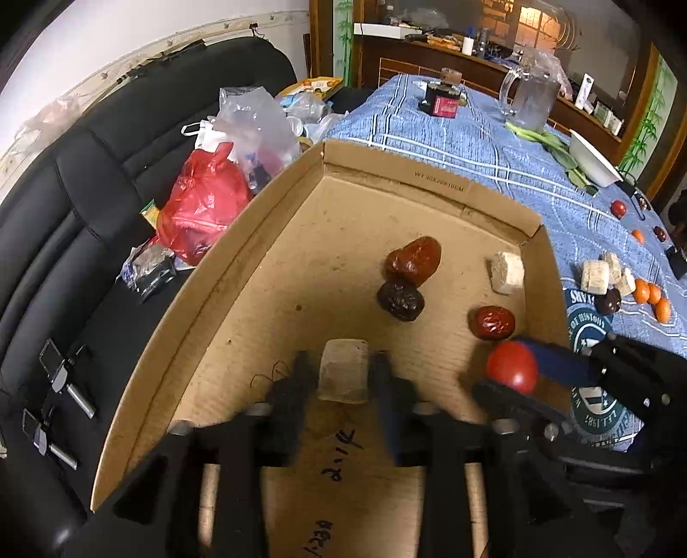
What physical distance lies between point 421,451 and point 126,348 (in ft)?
2.276

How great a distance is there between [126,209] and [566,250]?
3.160ft

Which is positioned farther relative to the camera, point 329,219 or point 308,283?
point 329,219

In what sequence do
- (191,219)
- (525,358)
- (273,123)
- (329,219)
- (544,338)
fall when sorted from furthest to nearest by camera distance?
(273,123), (191,219), (329,219), (544,338), (525,358)

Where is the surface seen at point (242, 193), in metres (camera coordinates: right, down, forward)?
(-0.225, -0.215, 0.535)

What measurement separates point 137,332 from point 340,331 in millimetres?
620

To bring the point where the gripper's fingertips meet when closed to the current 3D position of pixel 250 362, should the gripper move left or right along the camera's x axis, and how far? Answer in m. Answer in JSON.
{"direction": "left", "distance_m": 0.049}

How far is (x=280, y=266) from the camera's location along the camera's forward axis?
0.166 m

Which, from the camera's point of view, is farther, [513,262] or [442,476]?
[513,262]

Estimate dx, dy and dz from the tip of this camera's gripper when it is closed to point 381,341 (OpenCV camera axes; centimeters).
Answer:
(2.2, -0.6, 1.2)

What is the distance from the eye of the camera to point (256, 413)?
0.077m

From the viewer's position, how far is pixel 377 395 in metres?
0.088

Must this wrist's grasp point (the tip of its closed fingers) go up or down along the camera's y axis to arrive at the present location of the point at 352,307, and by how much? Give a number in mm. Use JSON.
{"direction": "up", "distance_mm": 25}

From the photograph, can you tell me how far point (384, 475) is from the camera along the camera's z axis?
104 millimetres

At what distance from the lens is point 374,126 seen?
0.274 m

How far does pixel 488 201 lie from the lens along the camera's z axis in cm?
18.4

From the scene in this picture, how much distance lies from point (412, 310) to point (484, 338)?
53 mm

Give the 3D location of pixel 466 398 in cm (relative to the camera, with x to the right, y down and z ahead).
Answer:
(6.9, 6.1, 12.7)

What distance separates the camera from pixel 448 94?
0.305m

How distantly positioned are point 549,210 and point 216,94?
3.370ft

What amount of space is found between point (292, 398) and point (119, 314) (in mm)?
724

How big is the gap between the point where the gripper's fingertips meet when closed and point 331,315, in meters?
0.028

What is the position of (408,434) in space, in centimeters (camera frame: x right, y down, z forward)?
(2.0, 4.3, 6.9)

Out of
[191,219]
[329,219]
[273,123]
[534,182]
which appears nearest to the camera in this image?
[329,219]

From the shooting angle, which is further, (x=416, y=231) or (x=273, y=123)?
(x=273, y=123)

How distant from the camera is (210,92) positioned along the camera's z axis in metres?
0.653

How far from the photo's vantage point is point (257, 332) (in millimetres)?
140
